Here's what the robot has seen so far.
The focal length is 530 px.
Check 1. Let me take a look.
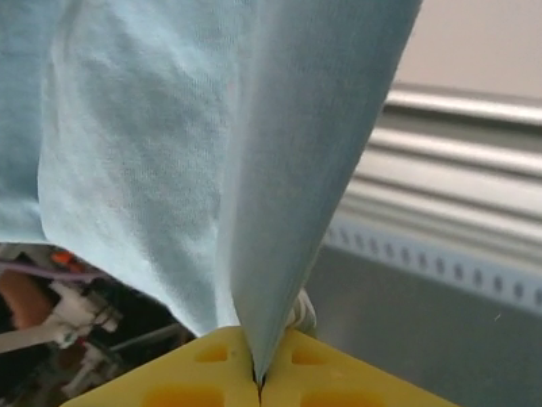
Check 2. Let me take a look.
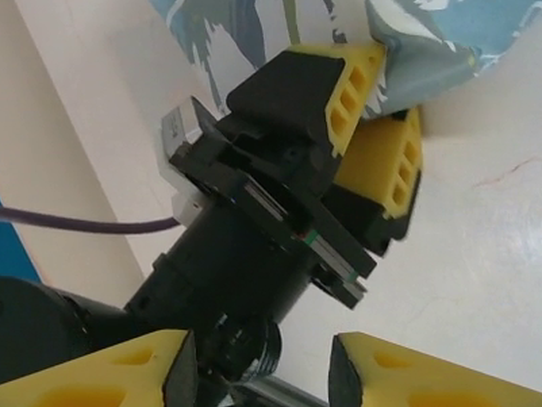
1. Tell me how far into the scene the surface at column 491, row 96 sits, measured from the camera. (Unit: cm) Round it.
23
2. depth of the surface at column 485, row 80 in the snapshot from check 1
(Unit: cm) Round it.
20
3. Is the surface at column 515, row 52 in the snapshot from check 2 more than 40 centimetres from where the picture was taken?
No.
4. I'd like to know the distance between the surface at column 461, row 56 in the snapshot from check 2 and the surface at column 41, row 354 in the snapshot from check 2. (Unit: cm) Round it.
17
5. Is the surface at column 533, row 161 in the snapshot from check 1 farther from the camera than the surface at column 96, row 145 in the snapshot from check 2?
No.
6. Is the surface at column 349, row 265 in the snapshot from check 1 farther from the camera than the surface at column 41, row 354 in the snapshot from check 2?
Yes.
